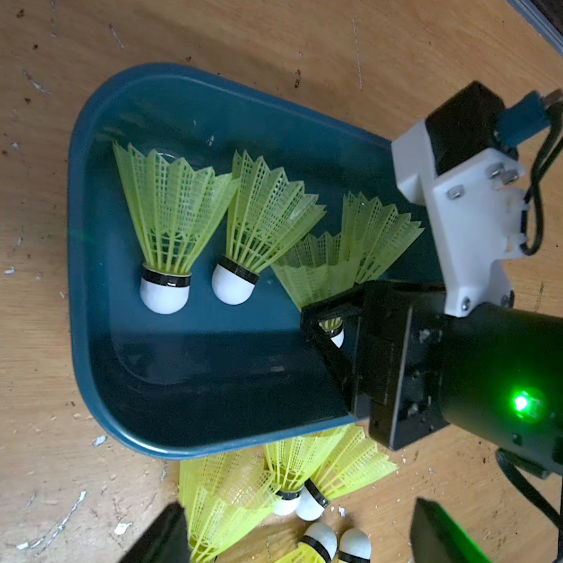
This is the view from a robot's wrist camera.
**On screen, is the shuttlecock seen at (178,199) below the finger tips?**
No.

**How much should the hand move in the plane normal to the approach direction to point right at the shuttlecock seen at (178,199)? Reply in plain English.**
Move the gripper 55 mm left and 57 mm up.

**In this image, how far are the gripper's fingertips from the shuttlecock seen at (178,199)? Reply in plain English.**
The gap is 142 mm.

